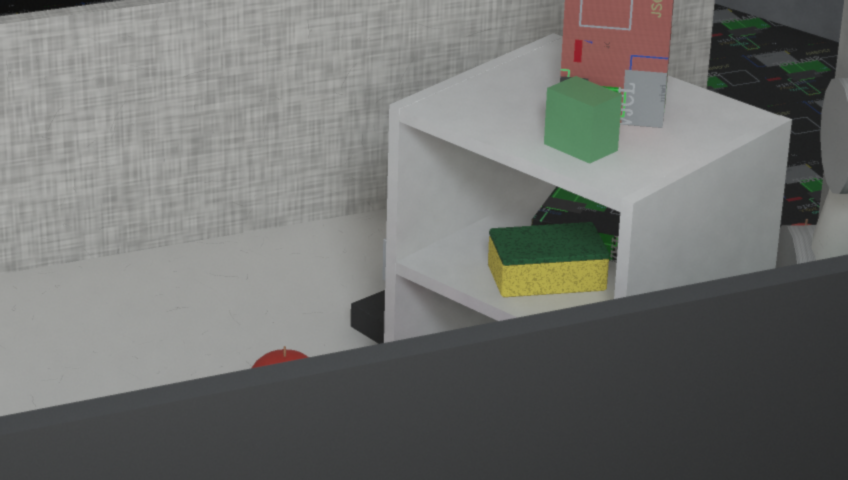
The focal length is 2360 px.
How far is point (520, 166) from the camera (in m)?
2.051
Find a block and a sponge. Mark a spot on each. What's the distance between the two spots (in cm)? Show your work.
Block: at (582, 119), depth ≈ 202.9 cm
Sponge: at (548, 259), depth ≈ 213.6 cm
Gap in the image plane ≈ 12.4 cm
Depth gap = 213.6 - 202.9 = 10.7 cm
Distance = √(gap in the image plane² + depth gap²) = √(12.4² + 10.7²) = 16.4 cm
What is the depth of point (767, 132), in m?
2.106
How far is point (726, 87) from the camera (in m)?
5.163
